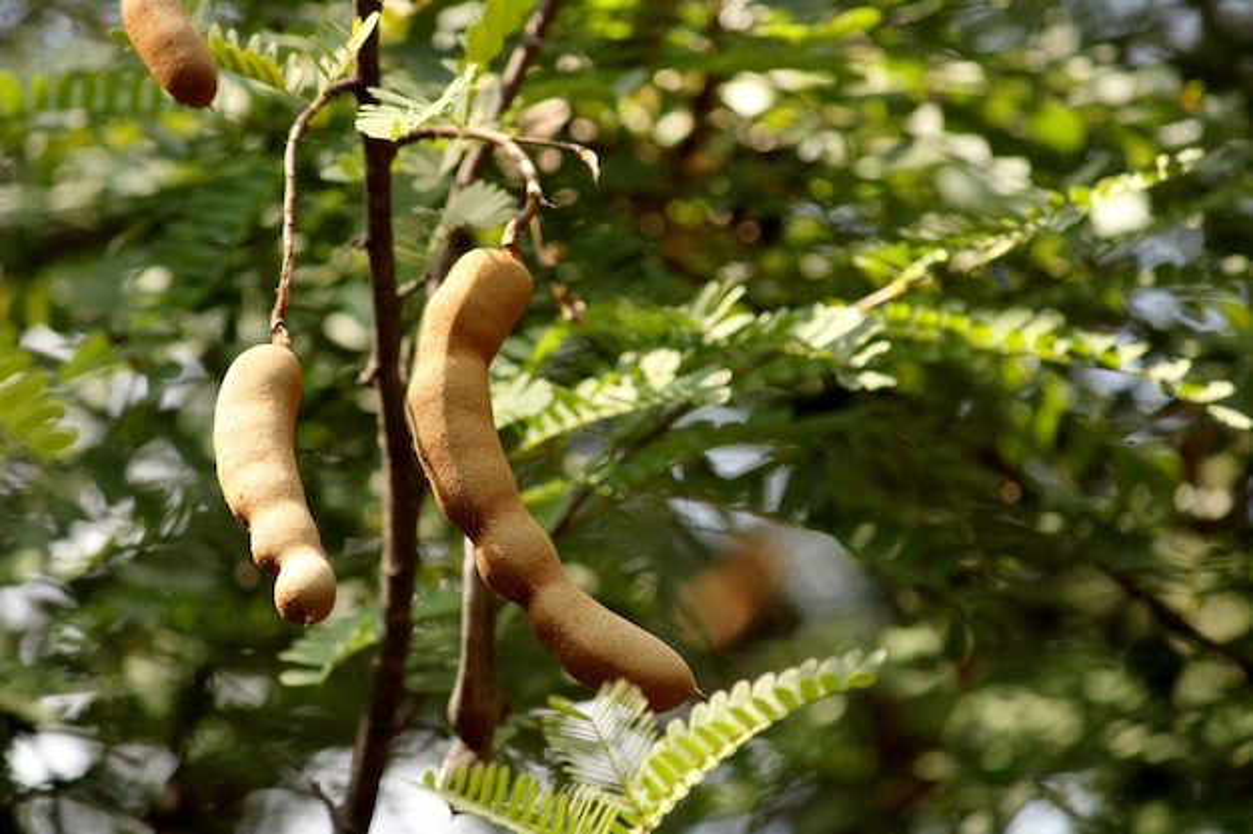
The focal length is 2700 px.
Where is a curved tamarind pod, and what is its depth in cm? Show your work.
Pixel: (495, 487)
Endpoints: (431, 299), (655, 711)
Size in the image = sqrt((655 - 431)**2 + (711 - 299)**2) = 469 px
Real size ~ 10.8 cm
Distance = focal length * real size / size in the image = 2700 * 10.8 / 469 = 62.2 cm
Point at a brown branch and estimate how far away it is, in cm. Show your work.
Pixel: (291, 197)
Endpoints: (275, 343), (327, 85)
Size in the image = sqrt((327 - 275)**2 + (343 - 85)**2) = 263 px
Real size ~ 6.5 cm
Distance = focal length * real size / size in the image = 2700 * 6.5 / 263 = 66.7 cm
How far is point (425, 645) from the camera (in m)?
0.909
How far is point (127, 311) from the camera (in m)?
0.970
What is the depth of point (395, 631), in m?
0.785
